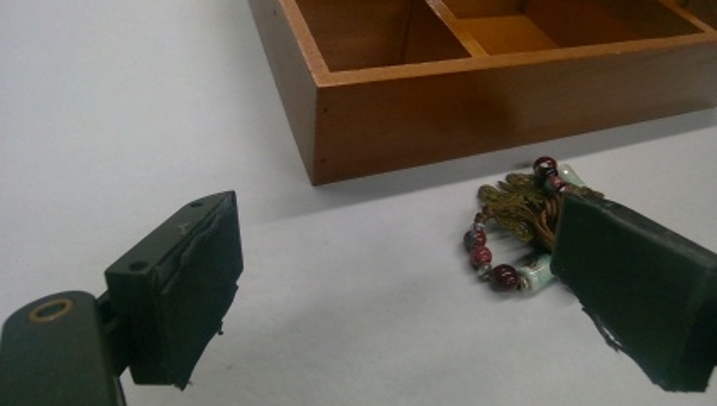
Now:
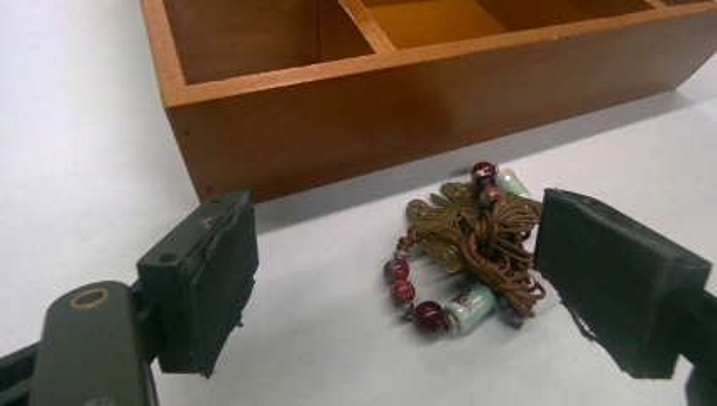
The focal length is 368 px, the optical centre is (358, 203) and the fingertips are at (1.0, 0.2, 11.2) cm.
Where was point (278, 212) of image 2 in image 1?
[371, 186]
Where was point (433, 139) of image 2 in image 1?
[501, 136]
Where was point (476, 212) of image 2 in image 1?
[540, 197]
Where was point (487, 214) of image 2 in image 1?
[556, 196]
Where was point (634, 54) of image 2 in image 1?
[683, 72]
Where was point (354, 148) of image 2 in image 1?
[439, 137]
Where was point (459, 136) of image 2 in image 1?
[522, 135]
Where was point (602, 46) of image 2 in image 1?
[657, 62]
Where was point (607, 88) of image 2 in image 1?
[655, 101]
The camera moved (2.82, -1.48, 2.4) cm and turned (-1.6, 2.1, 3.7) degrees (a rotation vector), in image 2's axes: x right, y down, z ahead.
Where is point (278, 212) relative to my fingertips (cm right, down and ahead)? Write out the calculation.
In image 1: (371, 186)
Lens distortion: small
With the camera's turn undone = (371, 186) rotated by (1.6, -2.1, -3.7) degrees = (356, 175)
Shift in x = 356 - 278 = 78 px
Pixels from centre = 356 - 358 = -2 px
Depth = (focal length * move right - pixels from centre * move ahead) / shift = (368 * 2.82 - (-2) * 2.4) / 78 = (1037.76 - (-4.8)) / 78 = 1042.56 / 78 = 13.4 cm
Right of the camera = (x - centre x) * depth / focal length = (278 - 358) * 13.4 / 368 = -2.9 cm
Down from the camera = (y - centre y) * depth / focal length = (212 - 203) * 13.4 / 368 = 0.3 cm
Offset = (right, down, depth) - fingertips = (-2.9, 0.3, 13.4) - (1.0, 0.2, 11.2) = (-3.9, 0.1, 2.2) cm
Is that point where the fingertips would close? no
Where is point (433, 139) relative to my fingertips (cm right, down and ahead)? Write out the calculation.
In image 1: (501, 136)
Lens distortion: small
With the camera's turn undone = (501, 136) rotated by (1.6, -2.1, -3.7) degrees = (482, 118)
Shift in x = 482 - 433 = 49 px
Pixels from centre = 482 - 358 = 124 px
Depth = (focal length * move right - pixels from centre * move ahead) / shift = (368 * 2.82 - 124 * 2.4) / 49 = (1037.76 - 297.6) / 49 = 740.16 / 49 = 15.1 cm
Right of the camera = (x - centre x) * depth / focal length = (433 - 358) * 15.1 / 368 = 3.1 cm
Down from the camera = (y - centre y) * depth / focal length = (139 - 203) * 15.1 / 368 = -2.6 cm
Offset = (right, down, depth) - fingertips = (3.1, -2.6, 15.1) - (1.0, 0.2, 11.2) = (2.1, -2.8, 3.9) cm
Is that point where the fingertips would close? no
